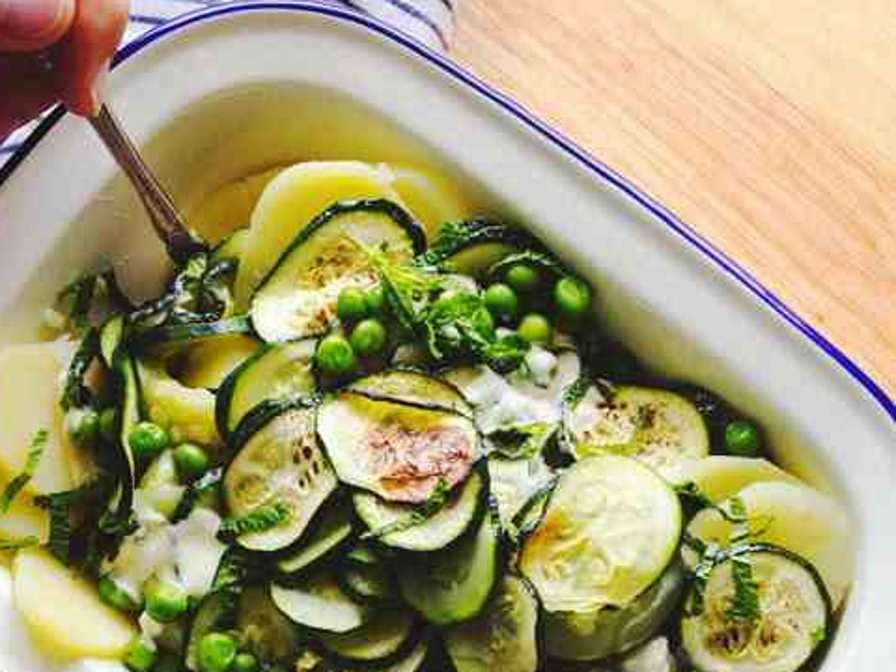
**Question:** Okay, and how long is the zucchini slice at (126, 432)?
A. 3.1 cm
B. 4.8 cm
**Answer:** B

**Question:** Depth estimate for the sliced potato at (301, 210), please.
A. 60.0 cm
B. 131.0 cm
C. 286.3 cm
**Answer:** A

